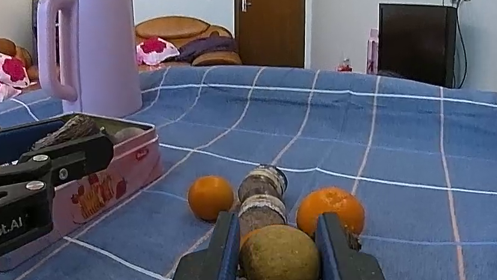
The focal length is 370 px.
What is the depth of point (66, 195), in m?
0.243
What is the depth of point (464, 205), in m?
0.286
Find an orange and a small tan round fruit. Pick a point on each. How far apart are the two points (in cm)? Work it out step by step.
Orange: at (211, 194), depth ≈ 27.0 cm
Small tan round fruit: at (278, 257), depth ≈ 10.0 cm
Difference in the image plane ≈ 5.0 cm
Depth difference = 27.0 - 10.0 = 17.0 cm
Straight-line distance = √(difference in the image plane² + depth difference²) = √(5.0² + 17.0²) = 17.7 cm
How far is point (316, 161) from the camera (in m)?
0.380
